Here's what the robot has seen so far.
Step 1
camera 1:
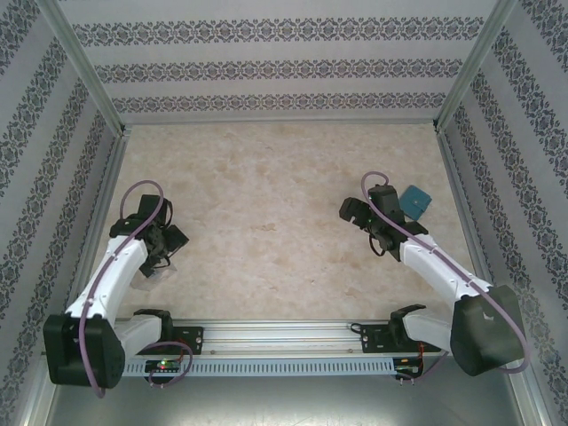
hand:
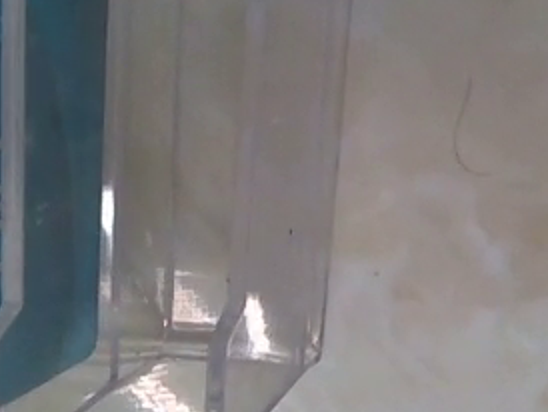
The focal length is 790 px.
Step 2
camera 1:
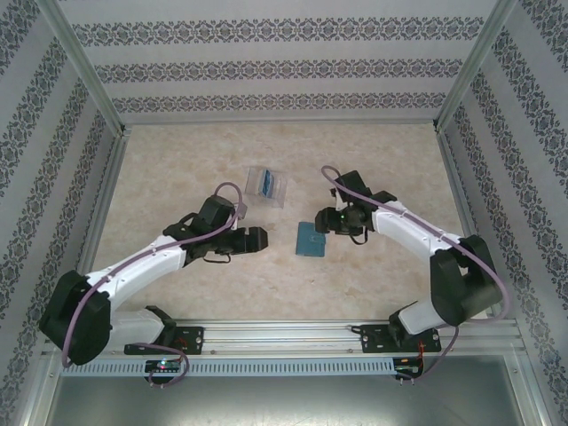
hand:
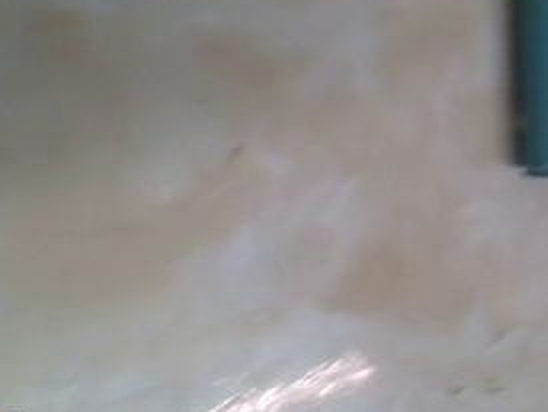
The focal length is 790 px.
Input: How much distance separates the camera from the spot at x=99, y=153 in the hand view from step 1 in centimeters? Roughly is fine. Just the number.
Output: 15
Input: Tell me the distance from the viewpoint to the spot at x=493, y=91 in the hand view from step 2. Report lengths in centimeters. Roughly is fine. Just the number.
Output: 22
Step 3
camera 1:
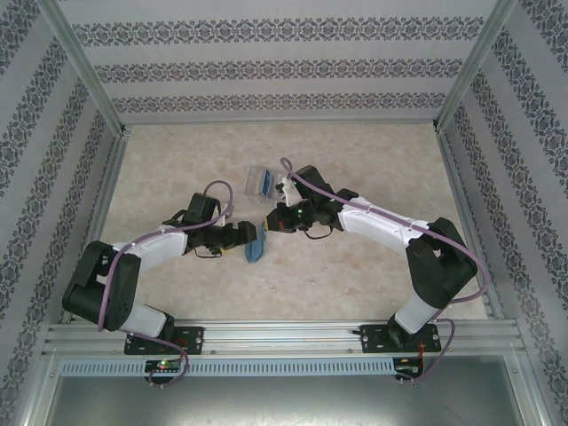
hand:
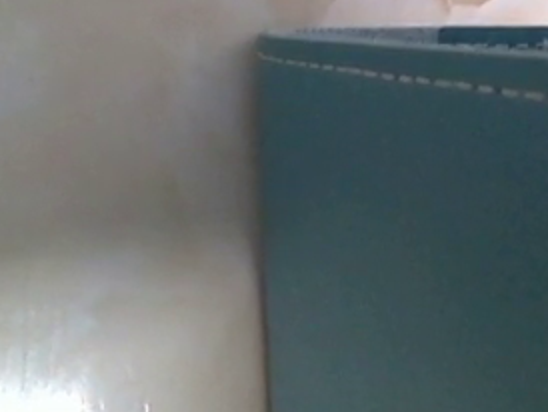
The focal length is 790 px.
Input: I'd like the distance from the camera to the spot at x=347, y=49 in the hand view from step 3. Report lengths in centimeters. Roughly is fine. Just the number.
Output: 10
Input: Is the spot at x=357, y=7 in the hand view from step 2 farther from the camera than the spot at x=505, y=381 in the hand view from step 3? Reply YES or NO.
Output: YES
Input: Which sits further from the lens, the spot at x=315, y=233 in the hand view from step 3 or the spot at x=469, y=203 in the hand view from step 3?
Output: spot at x=315, y=233 in the hand view from step 3
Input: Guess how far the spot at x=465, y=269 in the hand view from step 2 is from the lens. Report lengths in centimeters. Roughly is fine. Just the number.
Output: 22
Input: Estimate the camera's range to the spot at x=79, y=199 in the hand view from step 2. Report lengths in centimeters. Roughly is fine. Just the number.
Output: 17
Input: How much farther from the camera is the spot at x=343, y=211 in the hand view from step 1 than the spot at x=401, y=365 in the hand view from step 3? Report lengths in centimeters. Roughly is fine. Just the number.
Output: 6
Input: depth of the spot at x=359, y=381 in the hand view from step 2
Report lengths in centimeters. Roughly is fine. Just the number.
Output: 21
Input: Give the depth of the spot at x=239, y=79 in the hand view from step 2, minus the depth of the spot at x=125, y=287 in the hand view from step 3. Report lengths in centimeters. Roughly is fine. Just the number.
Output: 7
